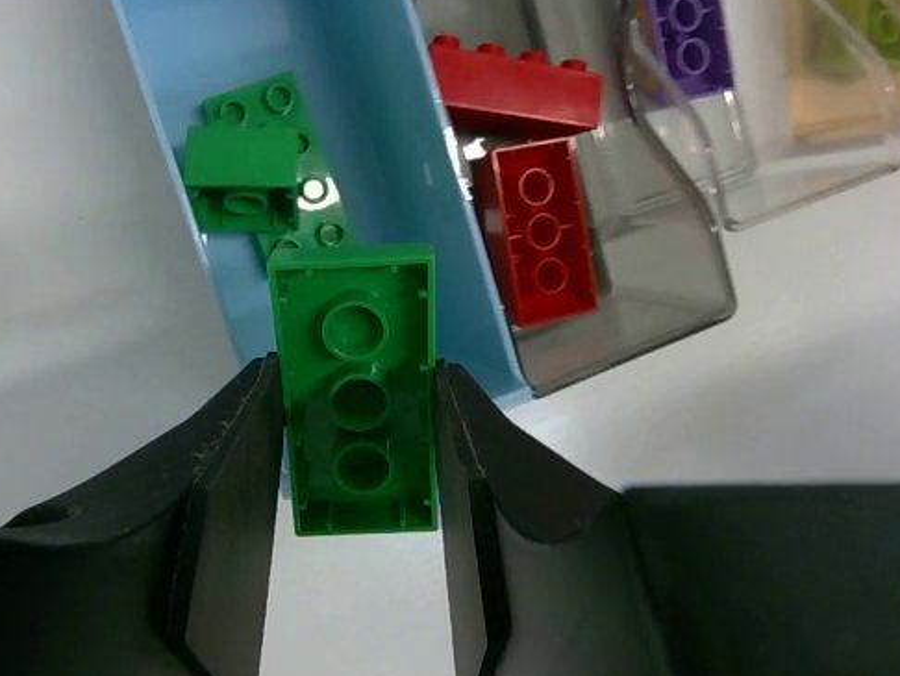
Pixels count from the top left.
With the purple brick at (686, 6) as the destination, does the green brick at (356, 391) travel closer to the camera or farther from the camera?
farther
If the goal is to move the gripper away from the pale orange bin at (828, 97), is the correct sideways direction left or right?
left
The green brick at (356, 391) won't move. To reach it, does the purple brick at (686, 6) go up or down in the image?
down
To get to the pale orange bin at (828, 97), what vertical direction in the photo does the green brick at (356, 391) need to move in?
up
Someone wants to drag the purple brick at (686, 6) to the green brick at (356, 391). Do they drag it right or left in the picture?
left
